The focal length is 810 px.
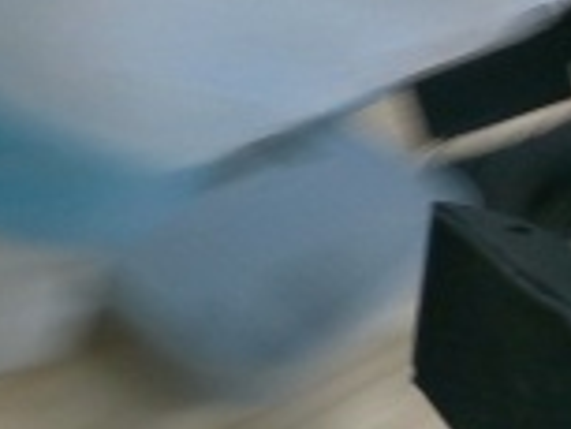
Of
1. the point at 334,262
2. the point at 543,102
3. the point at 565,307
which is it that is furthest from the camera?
the point at 543,102

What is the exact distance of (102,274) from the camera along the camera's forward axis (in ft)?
0.43

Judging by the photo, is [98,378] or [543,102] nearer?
[98,378]

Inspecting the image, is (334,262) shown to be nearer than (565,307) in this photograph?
No

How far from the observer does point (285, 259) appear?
14.1cm

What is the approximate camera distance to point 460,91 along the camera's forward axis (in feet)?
0.69

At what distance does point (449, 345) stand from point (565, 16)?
0.429 ft

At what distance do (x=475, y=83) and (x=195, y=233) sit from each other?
99 mm

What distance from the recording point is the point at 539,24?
0.20 meters

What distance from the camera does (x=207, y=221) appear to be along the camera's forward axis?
0.14 m

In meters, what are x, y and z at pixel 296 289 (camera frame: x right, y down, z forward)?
(0.001, 0.012, 0.138)

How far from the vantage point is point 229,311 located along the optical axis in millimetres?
131

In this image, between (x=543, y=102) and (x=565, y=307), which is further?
(x=543, y=102)

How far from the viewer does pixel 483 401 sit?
0.297 feet

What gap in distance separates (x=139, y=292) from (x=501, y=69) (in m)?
0.12

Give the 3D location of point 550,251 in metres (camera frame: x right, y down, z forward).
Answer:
(0.026, 0.004, 0.091)

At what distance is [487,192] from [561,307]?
0.09m

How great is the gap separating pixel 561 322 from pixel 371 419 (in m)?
0.09

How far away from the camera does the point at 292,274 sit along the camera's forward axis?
0.14 meters

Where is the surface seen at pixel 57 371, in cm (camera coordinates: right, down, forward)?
(-4.2, 2.9, 14.5)

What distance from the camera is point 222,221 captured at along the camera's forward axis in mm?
142

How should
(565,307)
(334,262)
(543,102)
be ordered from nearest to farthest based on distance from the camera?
1. (565,307)
2. (334,262)
3. (543,102)
